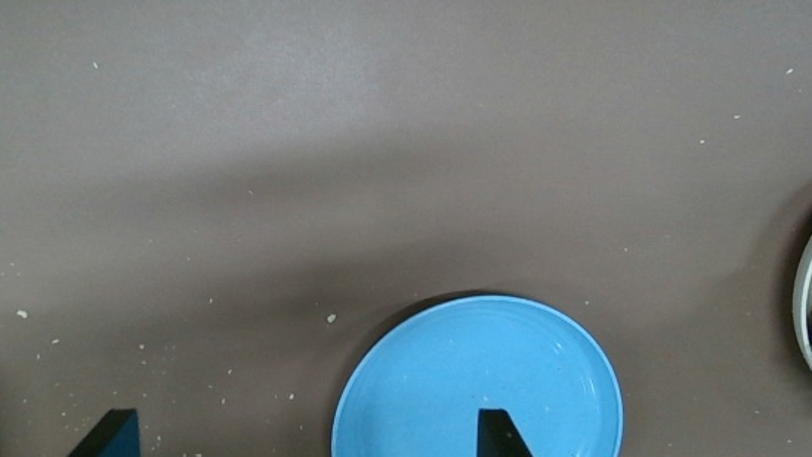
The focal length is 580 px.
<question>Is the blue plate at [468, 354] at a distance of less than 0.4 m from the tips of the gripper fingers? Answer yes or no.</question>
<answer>yes</answer>
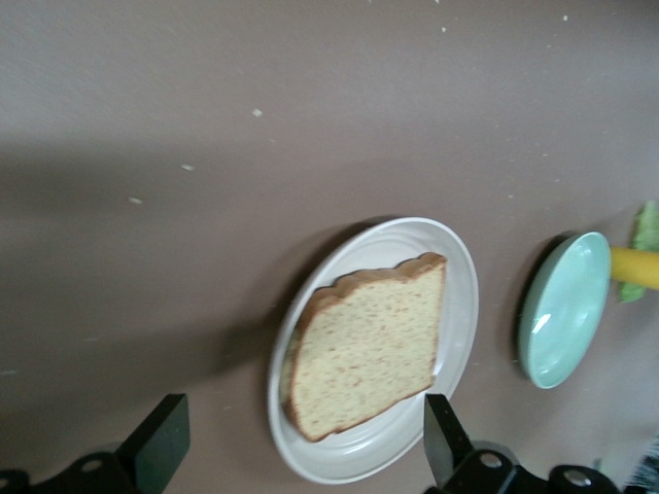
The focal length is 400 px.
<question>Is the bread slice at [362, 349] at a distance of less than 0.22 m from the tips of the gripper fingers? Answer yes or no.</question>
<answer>yes</answer>
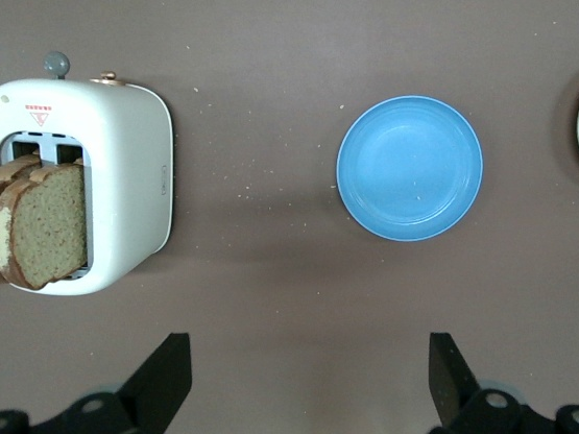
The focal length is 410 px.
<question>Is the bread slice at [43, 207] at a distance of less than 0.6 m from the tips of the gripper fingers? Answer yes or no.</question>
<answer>yes</answer>
